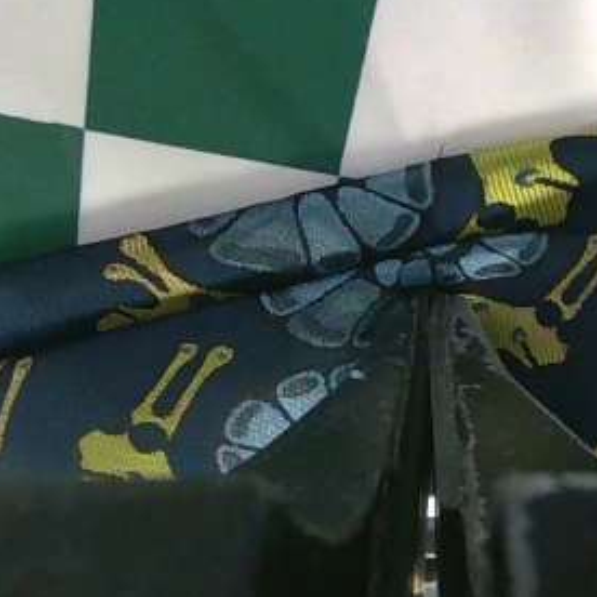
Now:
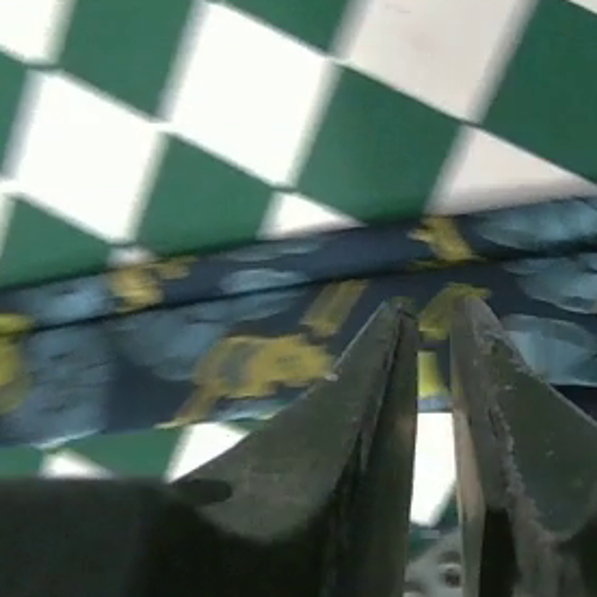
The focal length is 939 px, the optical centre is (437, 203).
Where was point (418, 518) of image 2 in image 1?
out of view
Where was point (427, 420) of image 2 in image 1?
hidden
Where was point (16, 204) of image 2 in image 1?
out of view
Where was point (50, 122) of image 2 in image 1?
out of view
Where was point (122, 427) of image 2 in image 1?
out of view
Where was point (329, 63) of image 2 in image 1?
out of view
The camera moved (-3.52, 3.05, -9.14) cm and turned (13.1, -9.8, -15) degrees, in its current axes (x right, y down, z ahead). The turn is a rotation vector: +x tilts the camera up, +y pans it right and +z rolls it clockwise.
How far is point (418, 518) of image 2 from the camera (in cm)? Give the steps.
Match in image 1: out of view, so can't triangulate
Depth ≈ 26.3 cm
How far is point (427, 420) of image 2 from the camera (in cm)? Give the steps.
Match in image 1: hidden, so can't triangulate
Depth ≈ 25.5 cm
